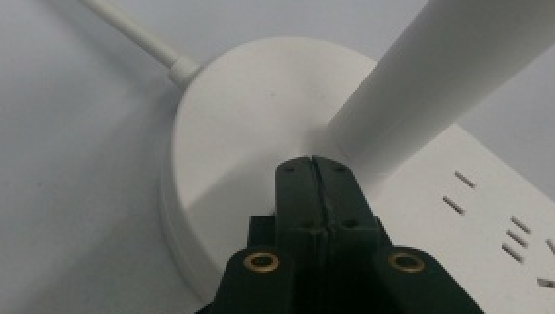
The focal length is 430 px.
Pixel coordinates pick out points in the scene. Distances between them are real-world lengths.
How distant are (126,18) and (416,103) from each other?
10.7cm

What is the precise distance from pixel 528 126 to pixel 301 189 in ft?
0.61

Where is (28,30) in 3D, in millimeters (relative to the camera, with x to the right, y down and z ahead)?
(-87, -44, 148)

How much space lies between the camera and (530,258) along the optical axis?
0.14m

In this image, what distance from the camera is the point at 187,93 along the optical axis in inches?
4.82

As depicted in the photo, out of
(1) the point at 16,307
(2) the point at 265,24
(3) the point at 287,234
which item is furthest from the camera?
(2) the point at 265,24

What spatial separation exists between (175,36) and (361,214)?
123 mm

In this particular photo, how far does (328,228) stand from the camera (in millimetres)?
75

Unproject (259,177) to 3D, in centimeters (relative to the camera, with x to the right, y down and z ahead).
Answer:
(-0.5, 0.6, 11.7)

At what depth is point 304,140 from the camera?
12.8 cm

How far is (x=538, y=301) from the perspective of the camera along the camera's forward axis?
12.9cm

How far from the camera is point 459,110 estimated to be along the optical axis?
0.09 metres

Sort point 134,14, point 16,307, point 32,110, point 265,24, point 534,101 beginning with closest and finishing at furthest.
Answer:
point 16,307, point 32,110, point 134,14, point 265,24, point 534,101

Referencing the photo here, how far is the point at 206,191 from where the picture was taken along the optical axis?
11.0 cm

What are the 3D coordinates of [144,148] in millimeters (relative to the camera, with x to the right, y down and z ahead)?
(-45, -3, 142)

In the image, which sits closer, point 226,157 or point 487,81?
point 487,81

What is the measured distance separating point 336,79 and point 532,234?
0.08 metres

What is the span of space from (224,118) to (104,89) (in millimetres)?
53

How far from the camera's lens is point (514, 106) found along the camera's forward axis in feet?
0.74

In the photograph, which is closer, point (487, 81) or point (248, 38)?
point (487, 81)

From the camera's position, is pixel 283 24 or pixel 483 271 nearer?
pixel 483 271

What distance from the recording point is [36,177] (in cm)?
12.5

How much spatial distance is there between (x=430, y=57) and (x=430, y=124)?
0.01 m
